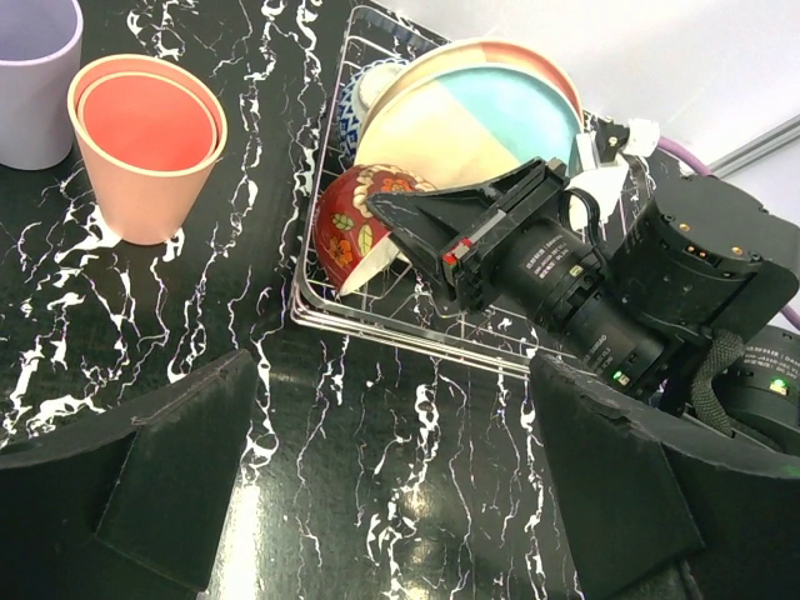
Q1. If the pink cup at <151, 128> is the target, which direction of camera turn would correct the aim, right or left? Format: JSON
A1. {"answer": "left"}

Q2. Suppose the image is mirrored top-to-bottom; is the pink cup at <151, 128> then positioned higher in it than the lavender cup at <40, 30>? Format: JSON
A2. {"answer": "yes"}

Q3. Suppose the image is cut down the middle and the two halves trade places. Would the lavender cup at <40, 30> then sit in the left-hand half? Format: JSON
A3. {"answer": "no"}

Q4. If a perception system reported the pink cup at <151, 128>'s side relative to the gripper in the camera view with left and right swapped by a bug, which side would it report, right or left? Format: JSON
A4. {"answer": "right"}

